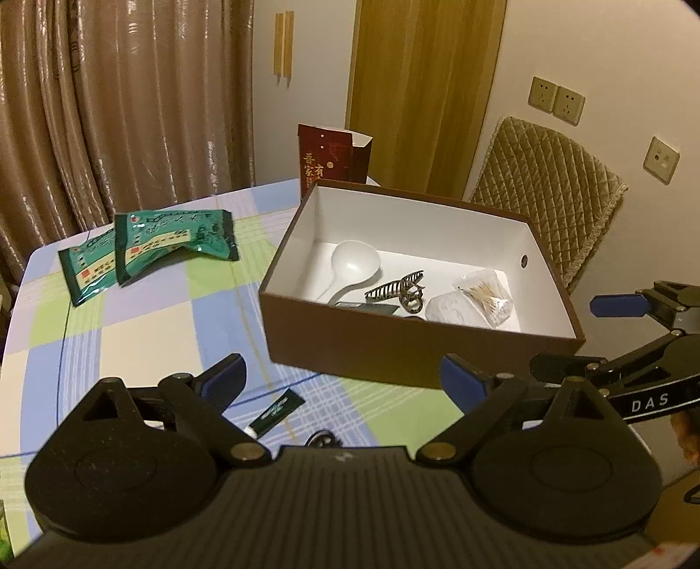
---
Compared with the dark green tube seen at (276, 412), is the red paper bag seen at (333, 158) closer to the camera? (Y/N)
N
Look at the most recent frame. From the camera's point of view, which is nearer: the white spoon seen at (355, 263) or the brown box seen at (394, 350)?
the brown box
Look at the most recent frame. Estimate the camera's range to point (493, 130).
776 mm
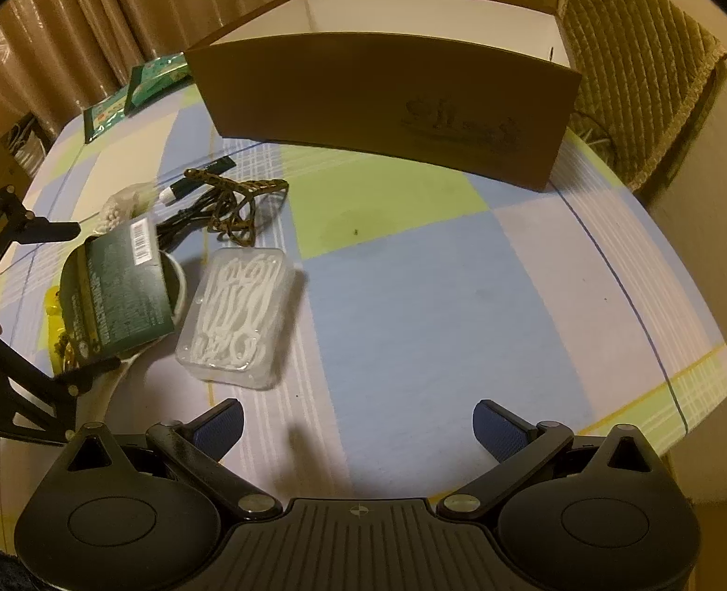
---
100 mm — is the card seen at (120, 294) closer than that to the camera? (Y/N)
N
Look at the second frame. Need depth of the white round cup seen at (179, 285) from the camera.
206 mm
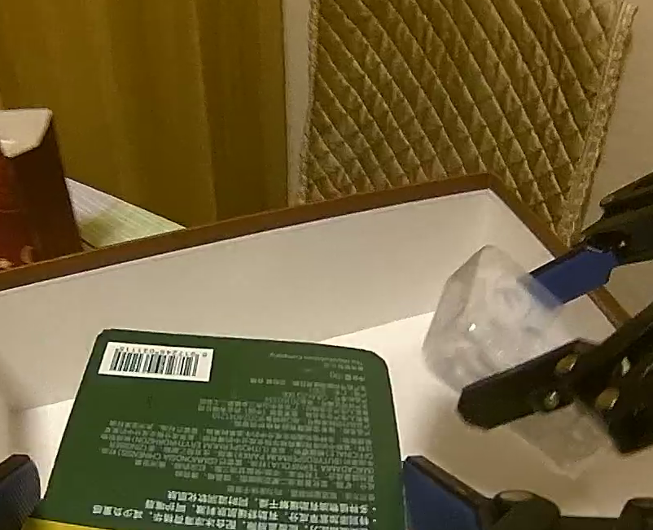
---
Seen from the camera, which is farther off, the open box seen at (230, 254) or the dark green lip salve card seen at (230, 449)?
the open box
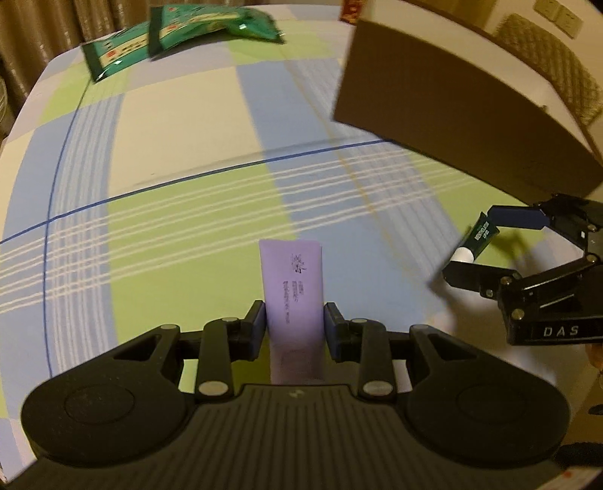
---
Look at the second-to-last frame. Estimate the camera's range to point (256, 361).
146 mm
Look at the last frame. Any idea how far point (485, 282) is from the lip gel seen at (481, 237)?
62 mm
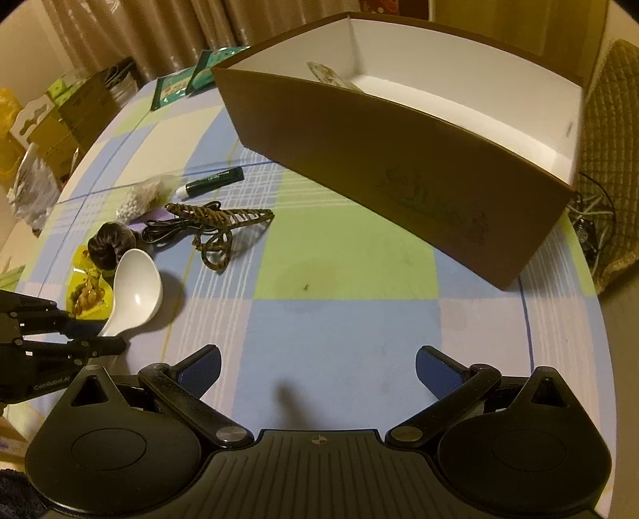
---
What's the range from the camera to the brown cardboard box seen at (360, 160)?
217 mm
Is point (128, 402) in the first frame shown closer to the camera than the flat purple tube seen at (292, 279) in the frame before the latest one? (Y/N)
Y
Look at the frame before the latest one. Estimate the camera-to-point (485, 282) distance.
150 mm
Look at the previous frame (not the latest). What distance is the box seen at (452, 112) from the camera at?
204 mm
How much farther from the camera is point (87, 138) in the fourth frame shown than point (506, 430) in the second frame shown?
119 mm
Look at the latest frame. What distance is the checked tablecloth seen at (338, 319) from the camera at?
218 mm
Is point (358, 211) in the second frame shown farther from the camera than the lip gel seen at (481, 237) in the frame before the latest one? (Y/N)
Y
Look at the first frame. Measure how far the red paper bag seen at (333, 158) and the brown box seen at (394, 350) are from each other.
337 mm
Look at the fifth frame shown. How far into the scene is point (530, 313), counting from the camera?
186 mm
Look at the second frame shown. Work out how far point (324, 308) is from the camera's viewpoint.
221 mm
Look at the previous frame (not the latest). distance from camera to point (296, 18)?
399 mm
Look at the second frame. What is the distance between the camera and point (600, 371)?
184 mm
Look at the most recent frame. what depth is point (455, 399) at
68 mm
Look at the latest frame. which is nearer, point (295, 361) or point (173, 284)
point (295, 361)
